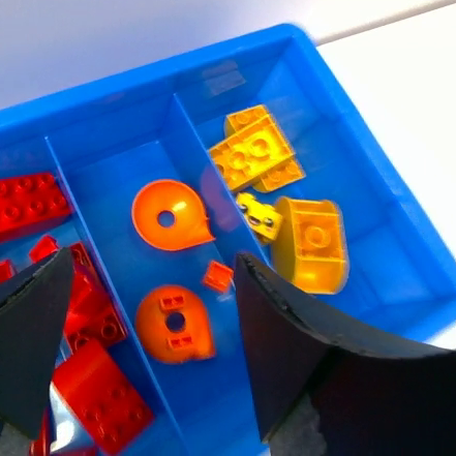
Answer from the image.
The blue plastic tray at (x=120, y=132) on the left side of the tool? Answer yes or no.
yes
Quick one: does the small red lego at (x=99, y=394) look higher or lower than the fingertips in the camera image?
In the camera image, the small red lego at (x=99, y=394) appears lower than the fingertips.
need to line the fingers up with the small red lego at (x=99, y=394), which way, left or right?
Confirmed: left.
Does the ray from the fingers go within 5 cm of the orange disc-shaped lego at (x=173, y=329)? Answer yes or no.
no
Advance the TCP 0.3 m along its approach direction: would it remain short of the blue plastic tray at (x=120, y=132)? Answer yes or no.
no
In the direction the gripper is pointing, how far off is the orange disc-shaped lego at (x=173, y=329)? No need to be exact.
It's 1 in.
